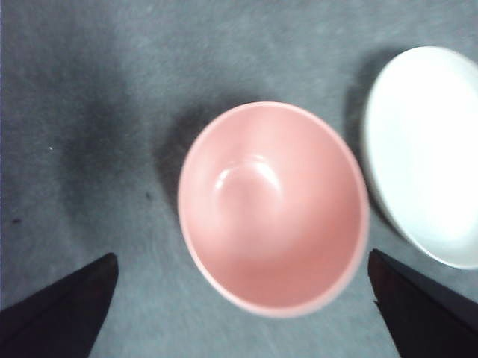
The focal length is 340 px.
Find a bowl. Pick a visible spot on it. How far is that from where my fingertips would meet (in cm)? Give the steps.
Where the fingertips would meet: at (247, 260), depth ~ 12.3 cm
Bowl: at (272, 208), depth ~ 24.7 cm
Ahead = object depth - fingertip depth = 24.7 - 12.3 = 12.4 cm
Right of the fingertips ~ 2.0 cm
Down from the fingertips ~ -0.8 cm
Distance = sqrt(ahead**2 + right**2 + down**2) = sqrt(12.4**2 + 2.0**2 + (-0.8)**2) = 12.6 cm
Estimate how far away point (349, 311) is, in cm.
26.2
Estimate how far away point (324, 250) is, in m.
0.220
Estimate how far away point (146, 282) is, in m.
0.213
